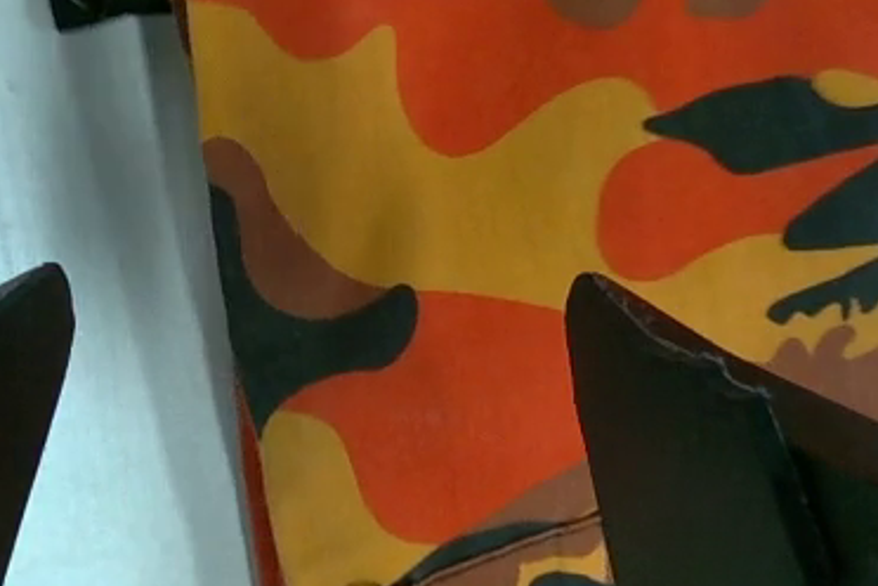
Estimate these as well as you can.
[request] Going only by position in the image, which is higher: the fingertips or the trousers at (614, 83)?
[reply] the trousers at (614, 83)
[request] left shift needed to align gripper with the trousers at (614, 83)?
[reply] no
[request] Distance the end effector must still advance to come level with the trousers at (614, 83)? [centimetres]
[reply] 6.9
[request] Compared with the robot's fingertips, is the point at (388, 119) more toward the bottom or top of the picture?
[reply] top
